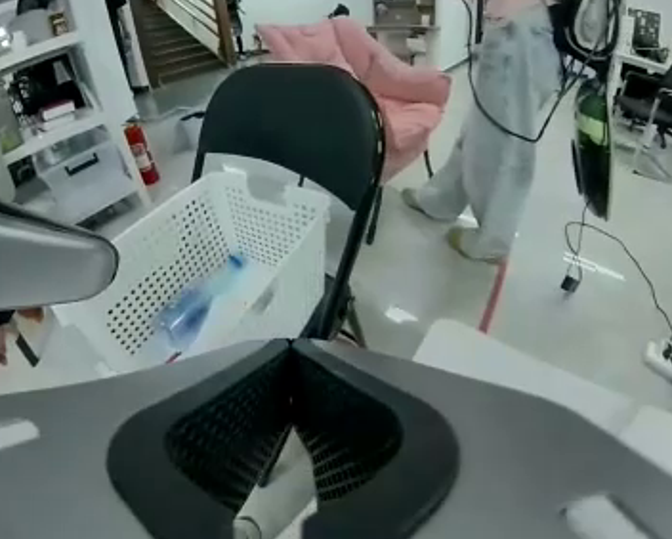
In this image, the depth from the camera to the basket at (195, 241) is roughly 50.0 cm.
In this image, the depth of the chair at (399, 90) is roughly 118.4 cm.
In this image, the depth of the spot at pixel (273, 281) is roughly 31.7 cm.
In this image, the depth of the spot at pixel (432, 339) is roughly 47.0 cm.
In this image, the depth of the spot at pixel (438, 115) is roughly 112.2 cm.
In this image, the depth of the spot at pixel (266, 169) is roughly 171.3 cm.
